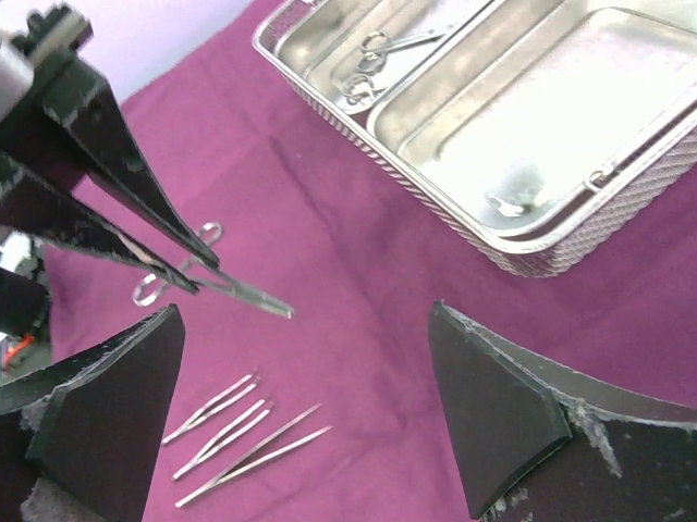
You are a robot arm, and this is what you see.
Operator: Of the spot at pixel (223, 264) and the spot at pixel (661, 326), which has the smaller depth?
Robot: In this photo, of the spot at pixel (223, 264) and the spot at pixel (661, 326), the one closer to the camera is the spot at pixel (661, 326).
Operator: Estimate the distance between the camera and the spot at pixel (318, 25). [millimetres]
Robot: Along the camera's viewing axis, the spot at pixel (318, 25) is 464 millimetres out.
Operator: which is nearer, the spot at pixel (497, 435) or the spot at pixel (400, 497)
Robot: Depth-wise, of the spot at pixel (497, 435) and the spot at pixel (400, 497), the nearer is the spot at pixel (497, 435).
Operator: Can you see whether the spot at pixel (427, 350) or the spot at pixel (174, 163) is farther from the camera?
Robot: In this photo, of the spot at pixel (427, 350) and the spot at pixel (174, 163), the more distant one is the spot at pixel (174, 163).
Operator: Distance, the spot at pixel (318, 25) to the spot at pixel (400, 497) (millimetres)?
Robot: The distance from the spot at pixel (318, 25) to the spot at pixel (400, 497) is 420 millimetres.
